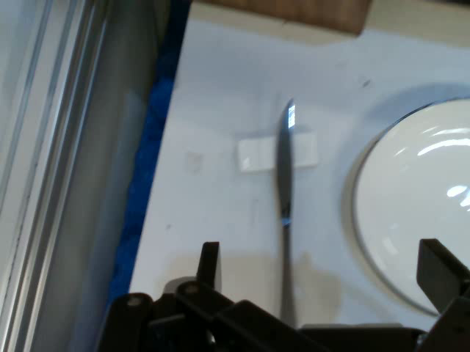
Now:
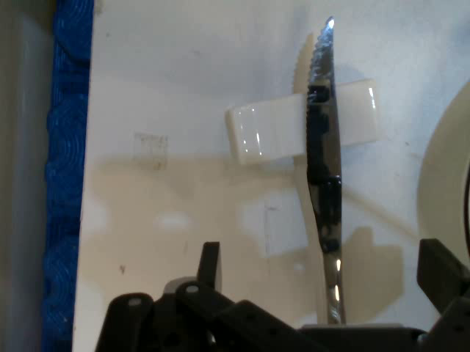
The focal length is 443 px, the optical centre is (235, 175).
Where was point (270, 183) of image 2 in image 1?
[256, 185]
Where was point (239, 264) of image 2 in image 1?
[234, 231]
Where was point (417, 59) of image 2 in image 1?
[343, 123]
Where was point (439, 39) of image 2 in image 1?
[355, 112]
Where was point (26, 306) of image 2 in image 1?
[100, 285]
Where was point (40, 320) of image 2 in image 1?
[106, 300]
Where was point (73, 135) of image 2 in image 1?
[150, 168]
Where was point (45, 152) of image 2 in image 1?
[130, 179]
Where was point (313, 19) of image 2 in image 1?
[288, 98]
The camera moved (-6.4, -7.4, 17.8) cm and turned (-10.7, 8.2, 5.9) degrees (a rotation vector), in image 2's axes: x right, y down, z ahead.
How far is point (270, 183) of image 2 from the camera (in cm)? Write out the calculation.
Same point in image 1: (256, 185)
Lens distortion: small
Corrected for the turn = (256, 185) rotated by (10.7, -8.2, -5.9) degrees = (189, 103)
Disparity in x = 189 - 270 = -81 px
Pixels from centre = 189 - 235 = -46 px
Depth = (focal length × move right - pixels from centre × move ahead) / disparity = (443 × (-6.4) - (-46) × 17.8) / (-81) = (-2835.2 - (-818.8)) / (-81) = -2016.4 / (-81) = 24.9 cm
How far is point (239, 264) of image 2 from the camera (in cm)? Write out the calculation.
Same point in image 1: (234, 231)
Lens distortion: small
Corrected for the turn = (234, 231) rotated by (10.7, -8.2, -5.9) degrees = (172, 151)
Disparity in y = 151 - 264 = -113 px
Pixels from centre = 151 - 175 = -24 px
Depth = (focal length × move down - pixels from centre × move ahead) / disparity = (443 × (-7.4) - (-24) × 17.8) / (-113) = (-3278.2 - (-427.2)) / (-113) = -2851 / (-113) = 25.2 cm
